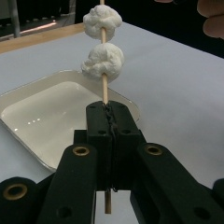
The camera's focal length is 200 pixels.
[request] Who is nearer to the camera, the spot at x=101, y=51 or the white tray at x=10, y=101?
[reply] Pretty sure it's the spot at x=101, y=51.
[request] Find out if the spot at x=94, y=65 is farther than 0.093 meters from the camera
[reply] Yes.
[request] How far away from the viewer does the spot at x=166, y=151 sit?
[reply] I'd say 0.076 meters.
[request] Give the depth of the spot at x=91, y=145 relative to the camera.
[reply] The camera is 0.079 meters from the spot at x=91, y=145.
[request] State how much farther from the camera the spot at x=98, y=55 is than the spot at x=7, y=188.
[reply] About 0.102 meters further away.
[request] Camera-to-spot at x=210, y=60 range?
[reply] The camera is 0.489 meters from the spot at x=210, y=60.
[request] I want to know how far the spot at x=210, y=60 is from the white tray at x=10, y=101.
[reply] 0.438 meters or so.
